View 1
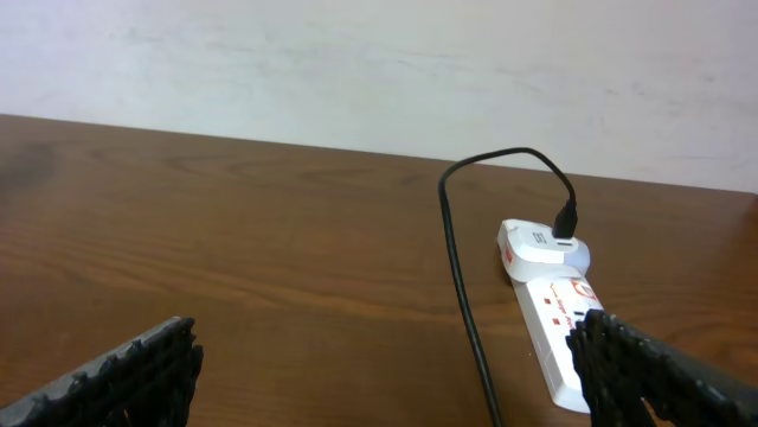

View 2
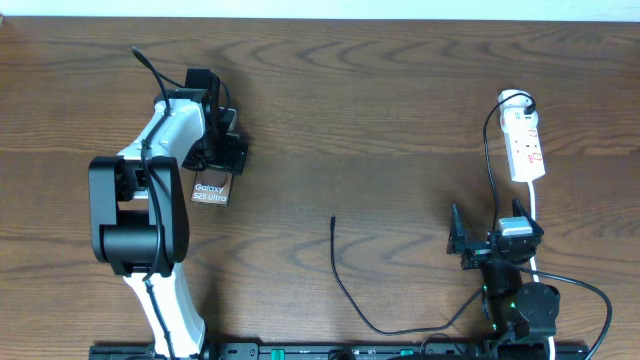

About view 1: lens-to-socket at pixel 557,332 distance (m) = 0.290
